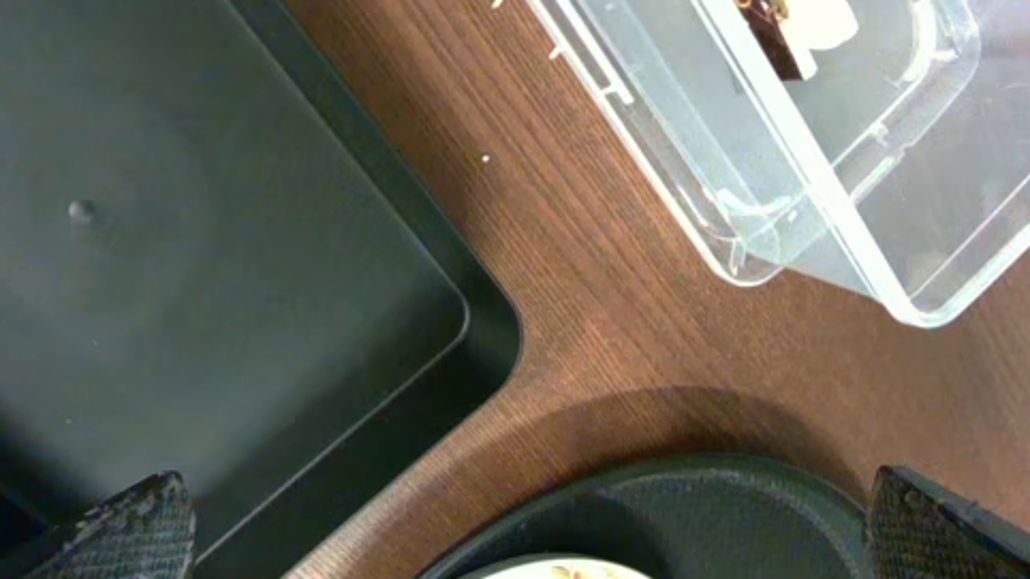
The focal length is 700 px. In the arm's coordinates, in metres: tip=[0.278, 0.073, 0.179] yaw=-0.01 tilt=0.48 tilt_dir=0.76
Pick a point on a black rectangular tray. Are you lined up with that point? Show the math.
Black rectangular tray: at (176, 289)
Going straight down, the gripper lands at: (363, 286)
Offset right in the image: about -0.066 m
Offset up in the image: about 0.002 m
Image right, in the arm's axes = (cos(yaw), sin(yaw)) = (cos(-0.01), sin(-0.01)) = (1.000, -0.010)
Image up, in the arm's axes = (-sin(yaw), cos(yaw)) = (0.010, 1.000)
Move = offset right * image right + offset up * image up = -0.066 * (1.000, -0.010) + 0.002 * (0.010, 1.000) = (-0.066, 0.003) m
Goal = tip + move = (0.278, 0.073) + (-0.066, 0.003) = (0.212, 0.076) m
Length of the move = sqrt((-0.066)^2 + 0.003^2) = 0.066 m
Lined up (within 0.02 m)? 0.066 >= 0.02, so no
